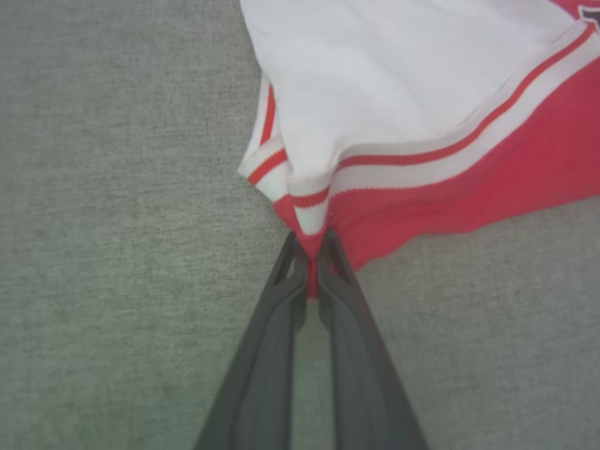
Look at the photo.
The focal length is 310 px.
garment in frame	1
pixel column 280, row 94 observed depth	111mm
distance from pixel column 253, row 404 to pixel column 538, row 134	141mm
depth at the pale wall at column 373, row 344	Pale wall not found
